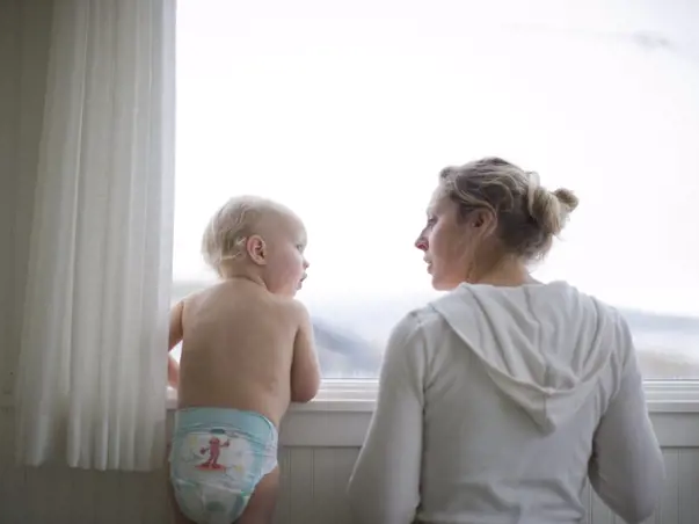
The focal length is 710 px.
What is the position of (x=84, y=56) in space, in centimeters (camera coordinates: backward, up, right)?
(-161, 46, -60)

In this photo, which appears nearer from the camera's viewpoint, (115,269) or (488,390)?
(488,390)

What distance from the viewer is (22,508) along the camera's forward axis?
170cm

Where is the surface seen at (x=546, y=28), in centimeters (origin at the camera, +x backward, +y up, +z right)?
(-196, 64, 54)

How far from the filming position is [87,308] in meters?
1.58

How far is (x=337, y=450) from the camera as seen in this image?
1712mm

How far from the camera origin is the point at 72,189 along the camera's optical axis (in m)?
1.58

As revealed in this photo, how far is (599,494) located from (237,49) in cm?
141

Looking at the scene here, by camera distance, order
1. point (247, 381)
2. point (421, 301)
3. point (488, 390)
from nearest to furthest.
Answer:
point (488, 390) → point (247, 381) → point (421, 301)

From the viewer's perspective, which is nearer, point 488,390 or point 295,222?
point 488,390

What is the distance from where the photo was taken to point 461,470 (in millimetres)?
1251

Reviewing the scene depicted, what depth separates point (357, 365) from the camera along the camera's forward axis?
188 cm

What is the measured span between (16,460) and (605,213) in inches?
62.2

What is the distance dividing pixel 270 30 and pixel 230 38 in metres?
0.11

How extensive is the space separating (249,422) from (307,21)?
1.10m

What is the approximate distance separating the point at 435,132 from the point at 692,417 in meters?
0.96

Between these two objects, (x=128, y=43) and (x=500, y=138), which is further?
(x=500, y=138)

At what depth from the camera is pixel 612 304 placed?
1.91m

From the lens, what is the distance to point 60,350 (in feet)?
5.15

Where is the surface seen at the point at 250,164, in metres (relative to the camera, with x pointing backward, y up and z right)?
(-1.92, 0.26, -0.26)

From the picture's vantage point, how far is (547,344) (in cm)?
127

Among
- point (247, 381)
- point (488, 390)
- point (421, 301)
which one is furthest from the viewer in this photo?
point (421, 301)

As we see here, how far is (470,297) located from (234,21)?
1.10 metres
